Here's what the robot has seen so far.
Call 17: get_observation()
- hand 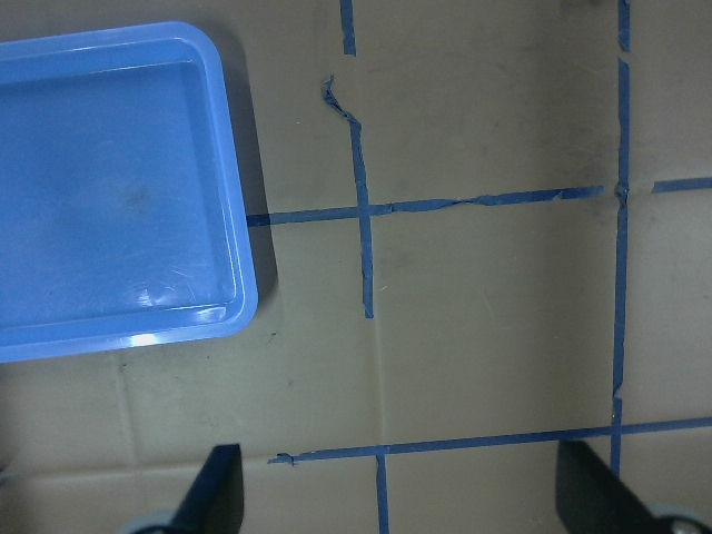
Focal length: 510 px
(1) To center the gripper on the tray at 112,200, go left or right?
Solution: For the tray at 112,200, it's left.
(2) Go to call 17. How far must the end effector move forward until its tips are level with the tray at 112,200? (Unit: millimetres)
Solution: That'd be 313 mm.
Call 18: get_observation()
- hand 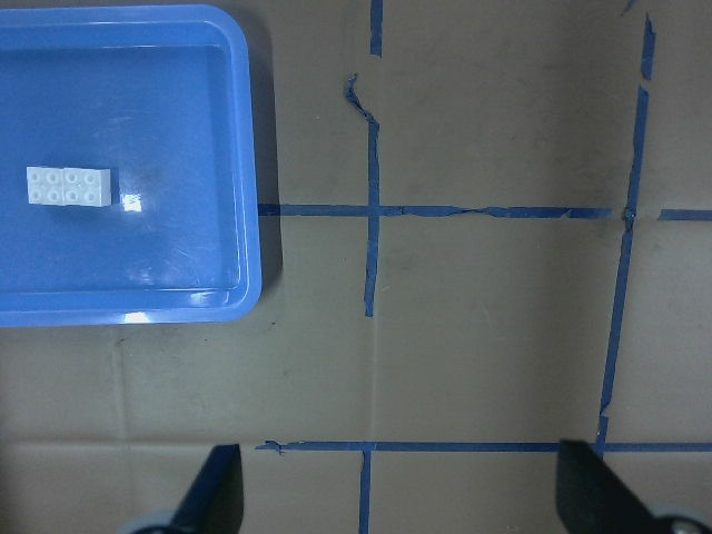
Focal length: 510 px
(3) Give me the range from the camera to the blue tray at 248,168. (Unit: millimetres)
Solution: Around 434 mm.
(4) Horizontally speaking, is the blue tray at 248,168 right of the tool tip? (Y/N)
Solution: N
